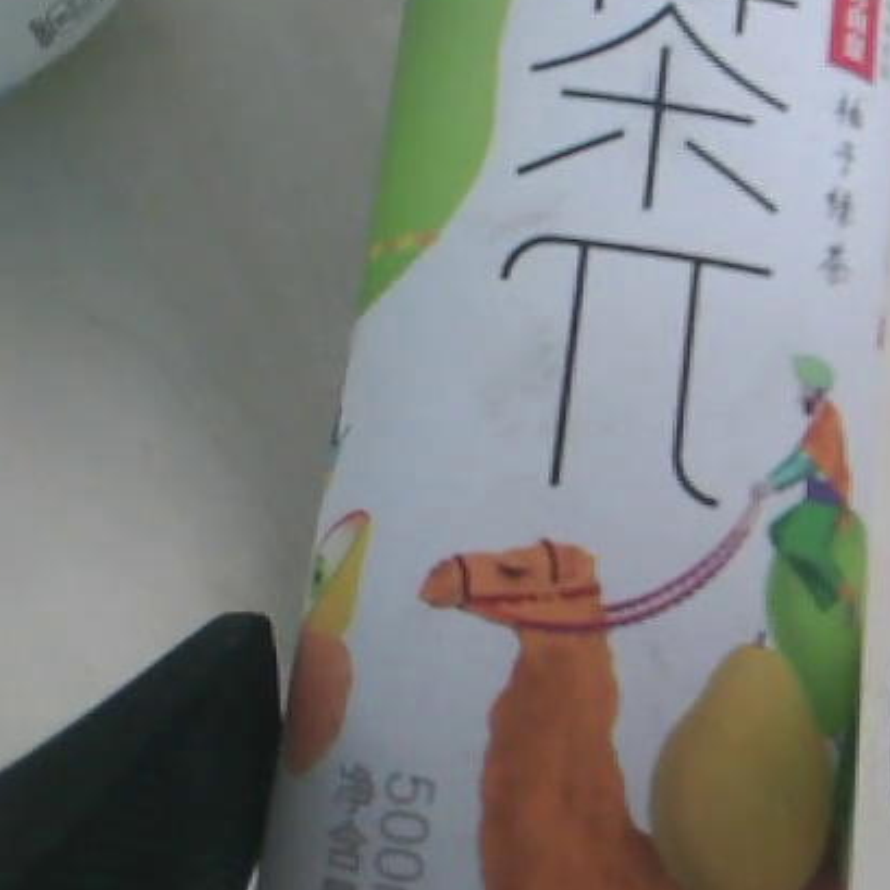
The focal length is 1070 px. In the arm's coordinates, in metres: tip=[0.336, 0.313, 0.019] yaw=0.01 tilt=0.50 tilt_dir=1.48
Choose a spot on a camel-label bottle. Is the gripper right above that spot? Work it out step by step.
Camel-label bottle: pixel (614, 349)
Going straight down, the gripper lands at: (599, 695)
Error right in the image ≈ -0.001 m
Error up in the image ≈ 0.036 m
Image right, in the arm's axes = (cos(yaw), sin(yaw)) = (cos(0.01), sin(0.01)) = (1.000, 0.010)
Image up, in the arm's axes = (-sin(yaw), cos(yaw)) = (-0.010, 1.000)
Move = error right * image right + error up * image up = -0.001 * (1.000, 0.010) + 0.036 * (-0.010, 1.000) = (-0.001, 0.036) m
Goal = tip + move = (0.336, 0.313) + (-0.001, 0.036) = (0.335, 0.349) m
Distance to move = sqrt((-0.001)^2 + 0.036^2) = 0.036 m
Lined up (within 0.02 m)? 0.036 >= 0.02, so no
